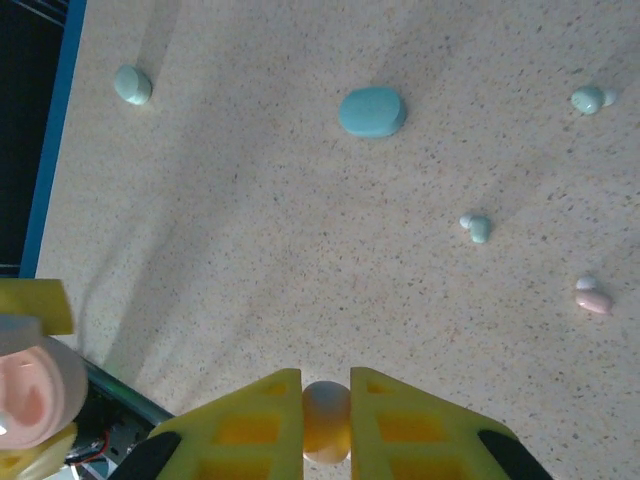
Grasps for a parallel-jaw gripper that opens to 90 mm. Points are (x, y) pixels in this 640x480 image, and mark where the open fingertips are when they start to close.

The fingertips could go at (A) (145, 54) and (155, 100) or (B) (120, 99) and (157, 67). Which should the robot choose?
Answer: B

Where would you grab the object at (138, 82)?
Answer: [[130, 110], [147, 65]]

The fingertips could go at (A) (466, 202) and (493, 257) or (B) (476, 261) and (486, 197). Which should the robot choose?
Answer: B

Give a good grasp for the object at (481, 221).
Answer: [[470, 258], [483, 199]]

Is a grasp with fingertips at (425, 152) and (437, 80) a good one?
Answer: No

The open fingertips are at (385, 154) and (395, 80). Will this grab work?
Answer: Yes

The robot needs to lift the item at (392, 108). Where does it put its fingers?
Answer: [[370, 151], [381, 84]]

